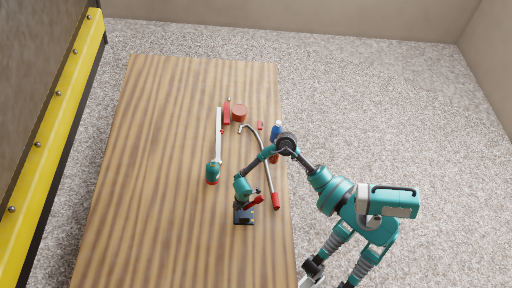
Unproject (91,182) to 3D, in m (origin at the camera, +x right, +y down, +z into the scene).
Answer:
(-1.157, 0.271, 2.858)

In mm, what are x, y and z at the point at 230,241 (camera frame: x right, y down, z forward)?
(-116, 443, 1847)

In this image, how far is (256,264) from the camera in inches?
70.50

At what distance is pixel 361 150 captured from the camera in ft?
10.95

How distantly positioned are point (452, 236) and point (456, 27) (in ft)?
8.11

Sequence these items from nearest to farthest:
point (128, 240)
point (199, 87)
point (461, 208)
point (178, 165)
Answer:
point (128, 240)
point (178, 165)
point (199, 87)
point (461, 208)

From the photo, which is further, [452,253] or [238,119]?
[452,253]

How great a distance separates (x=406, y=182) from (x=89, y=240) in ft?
7.77

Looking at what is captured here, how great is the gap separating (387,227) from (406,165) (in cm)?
178.7

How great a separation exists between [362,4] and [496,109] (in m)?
1.62

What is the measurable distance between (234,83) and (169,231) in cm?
106.3

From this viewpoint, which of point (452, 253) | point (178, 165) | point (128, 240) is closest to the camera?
point (128, 240)

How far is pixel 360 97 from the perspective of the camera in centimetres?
375.3

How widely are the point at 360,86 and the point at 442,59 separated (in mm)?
1121

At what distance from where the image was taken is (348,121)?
353.5 cm

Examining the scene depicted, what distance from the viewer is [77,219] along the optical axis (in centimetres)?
266.9

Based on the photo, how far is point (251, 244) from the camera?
6.065ft

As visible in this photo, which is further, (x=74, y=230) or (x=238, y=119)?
(x=74, y=230)

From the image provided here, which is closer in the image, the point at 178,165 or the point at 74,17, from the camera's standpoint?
the point at 178,165

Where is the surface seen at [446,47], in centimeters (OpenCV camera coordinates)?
(208.1, -105.4, 443.7)

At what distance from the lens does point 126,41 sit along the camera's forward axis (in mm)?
3889

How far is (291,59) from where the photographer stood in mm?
3997

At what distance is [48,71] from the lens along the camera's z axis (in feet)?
7.15
